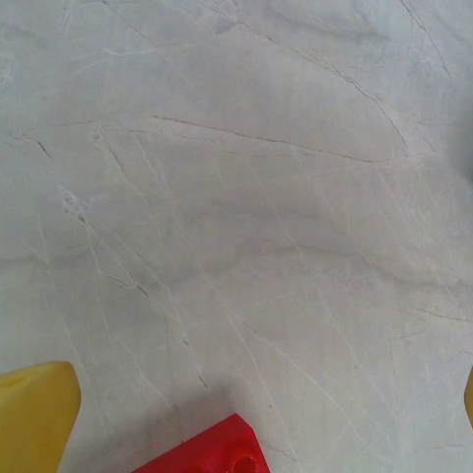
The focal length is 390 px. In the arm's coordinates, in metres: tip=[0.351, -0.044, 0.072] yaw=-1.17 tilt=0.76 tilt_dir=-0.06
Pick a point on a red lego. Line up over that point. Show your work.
Red lego: pixel (228, 447)
Spot straight below the gripper: (215, 362)
Gap right in the image ≈ -0.001 m
Gap up in the image ≈ -0.025 m
Image right, in the arm's axes = (cos(yaw), sin(yaw)) = (cos(-1.17), sin(-1.17)) = (0.390, -0.921)
Image up, in the arm's axes = (-sin(yaw), cos(yaw)) = (0.921, 0.390)
Move = gap right × image right + gap up × image up = -0.001 × (0.390, -0.921) + (-0.025) × (0.921, 0.390) = (-0.023, -0.009) m
Goal = tip + move = (0.351, -0.044) + (-0.023, -0.009) = (0.328, -0.053) m
Distance to move = √((-0.023)² + (-0.009)²) = 0.025 m
Lined up before moving (within 0.02 m)? 0.025 ≥ 0.02, so no
